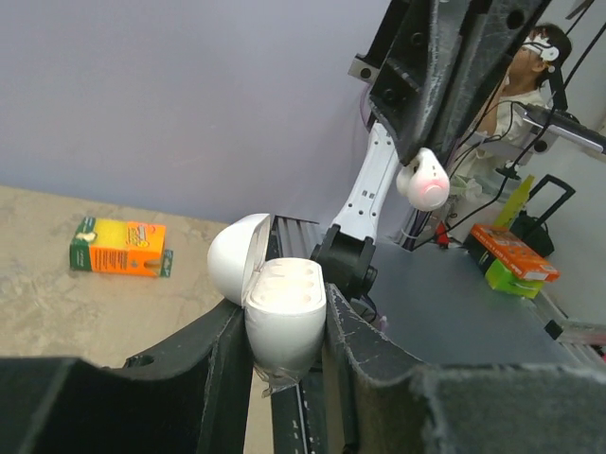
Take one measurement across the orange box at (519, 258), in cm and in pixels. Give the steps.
Actual span ≈ 19.0 cm
Endpoints: (476, 224), (547, 281)
Span in pixels = sqrt((547 - 476)^2 + (281 - 224)^2) = 91 px
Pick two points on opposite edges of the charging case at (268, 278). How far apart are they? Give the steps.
Actual span ≈ 4.8 cm
Endpoints: (238, 222), (313, 361)
Span in pixels = sqrt((313 - 238)^2 + (361 - 222)^2) = 158 px
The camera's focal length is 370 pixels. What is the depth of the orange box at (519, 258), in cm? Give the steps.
Distance from the camera = focal length * actual span / span in pixels = 370 * 19.0 / 91 = 77.3 cm
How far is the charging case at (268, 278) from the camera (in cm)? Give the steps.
Distance from the camera = focal length * actual span / span in pixels = 370 * 4.8 / 158 = 11.2 cm
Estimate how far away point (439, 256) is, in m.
0.85
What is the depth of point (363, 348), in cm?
8.3
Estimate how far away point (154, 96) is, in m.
0.64
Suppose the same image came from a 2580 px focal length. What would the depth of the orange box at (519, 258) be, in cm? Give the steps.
Distance from the camera = focal length * actual span / span in pixels = 2580 * 19.0 / 91 = 538.7 cm
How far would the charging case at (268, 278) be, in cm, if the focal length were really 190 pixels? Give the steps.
Distance from the camera = focal length * actual span / span in pixels = 190 * 4.8 / 158 = 5.8 cm
